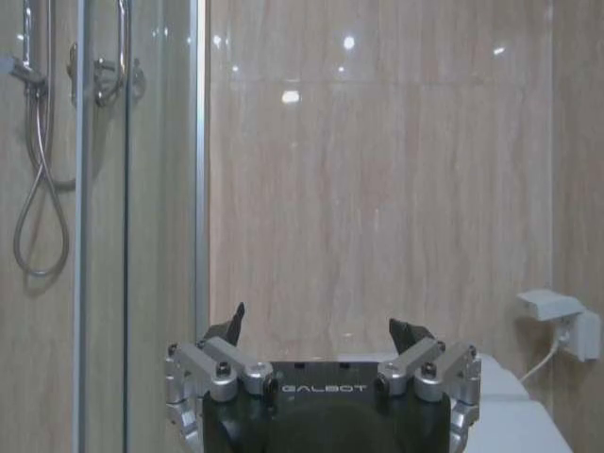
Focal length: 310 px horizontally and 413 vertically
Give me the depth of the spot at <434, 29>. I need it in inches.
37.7 inches
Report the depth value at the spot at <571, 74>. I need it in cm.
89.0 centimeters
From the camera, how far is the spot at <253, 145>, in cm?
94.3 centimeters
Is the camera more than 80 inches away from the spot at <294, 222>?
no
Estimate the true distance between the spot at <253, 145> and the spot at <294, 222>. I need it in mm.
219 millimeters
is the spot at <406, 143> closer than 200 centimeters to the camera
yes
